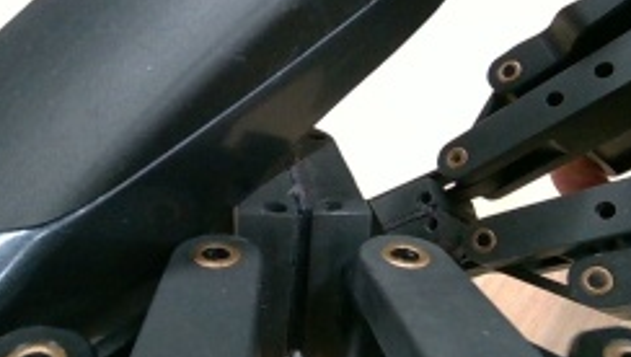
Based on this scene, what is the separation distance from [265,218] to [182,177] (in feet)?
0.046

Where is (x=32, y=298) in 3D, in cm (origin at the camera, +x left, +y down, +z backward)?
(3.8, 1.6, -7.1)

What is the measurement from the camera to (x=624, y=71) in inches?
4.46

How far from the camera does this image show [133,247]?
0.256 ft

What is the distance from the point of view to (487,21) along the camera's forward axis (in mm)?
306

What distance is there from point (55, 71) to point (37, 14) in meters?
0.012

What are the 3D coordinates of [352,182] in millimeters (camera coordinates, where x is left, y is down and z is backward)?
(-6, 1, -94)

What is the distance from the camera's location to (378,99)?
0.832ft

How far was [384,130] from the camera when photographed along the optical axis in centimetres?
23.9

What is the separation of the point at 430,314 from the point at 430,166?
16.5 centimetres

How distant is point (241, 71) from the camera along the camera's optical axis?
7.6 cm

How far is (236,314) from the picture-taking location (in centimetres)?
6.4

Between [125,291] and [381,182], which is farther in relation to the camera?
[381,182]

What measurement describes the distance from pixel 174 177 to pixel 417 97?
7.65 inches

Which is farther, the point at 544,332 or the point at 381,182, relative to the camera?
the point at 381,182

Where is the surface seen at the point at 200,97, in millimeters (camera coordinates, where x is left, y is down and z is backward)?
(16, -11, -74)

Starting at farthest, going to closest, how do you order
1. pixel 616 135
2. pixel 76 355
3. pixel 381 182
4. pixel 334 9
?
pixel 381 182 > pixel 616 135 > pixel 334 9 > pixel 76 355

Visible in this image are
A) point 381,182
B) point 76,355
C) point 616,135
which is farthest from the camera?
point 381,182

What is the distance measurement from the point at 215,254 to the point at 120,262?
0.55 inches

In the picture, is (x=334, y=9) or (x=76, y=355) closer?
(x=76, y=355)

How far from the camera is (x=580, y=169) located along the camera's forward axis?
0.138 metres

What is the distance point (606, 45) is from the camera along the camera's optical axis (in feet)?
0.386

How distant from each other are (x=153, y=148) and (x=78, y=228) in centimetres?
1.5
